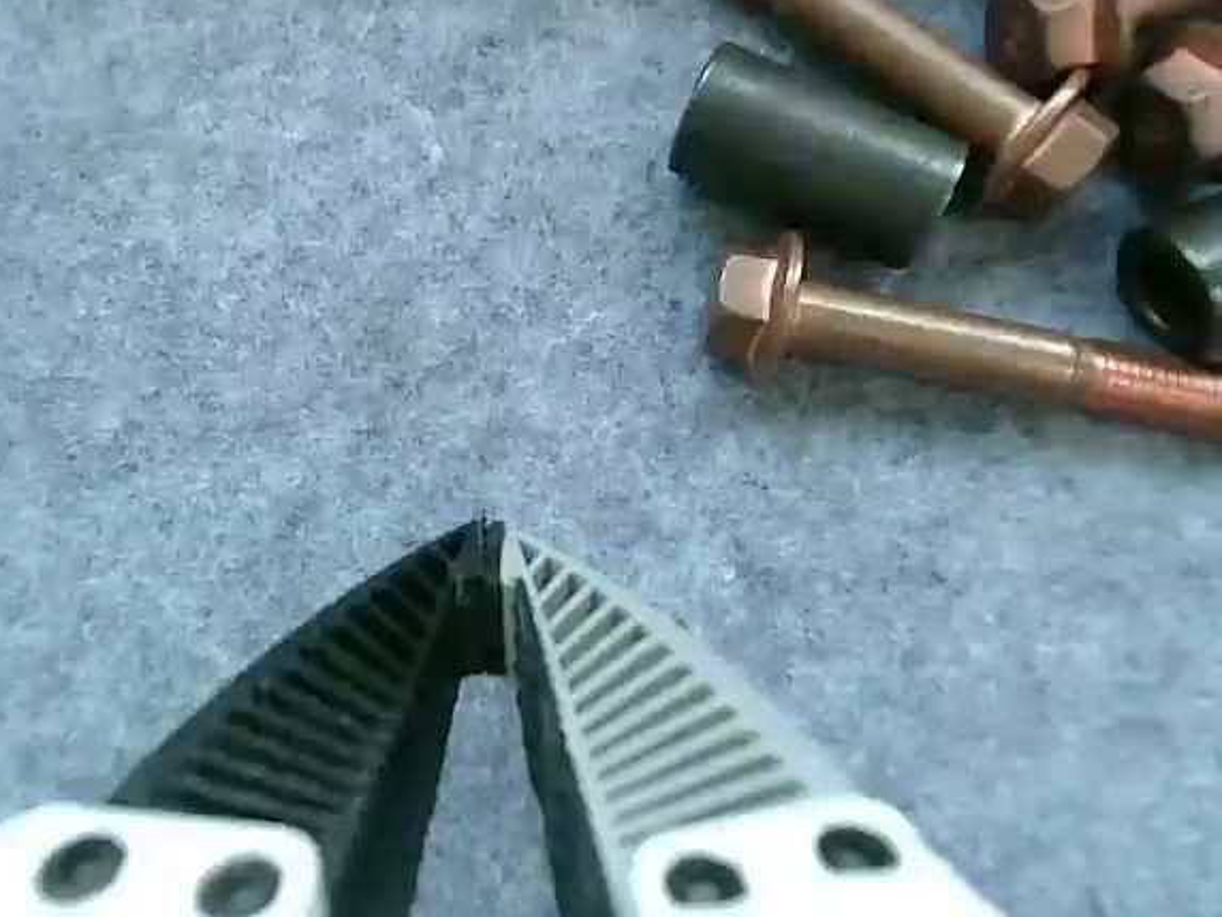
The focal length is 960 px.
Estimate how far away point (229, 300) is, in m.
0.16
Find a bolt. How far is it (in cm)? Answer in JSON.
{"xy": [923, 340], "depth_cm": 14.1}
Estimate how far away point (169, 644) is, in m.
0.16
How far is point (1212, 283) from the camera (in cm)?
13.3
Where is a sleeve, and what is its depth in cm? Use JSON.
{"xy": [817, 152], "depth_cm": 14.0}
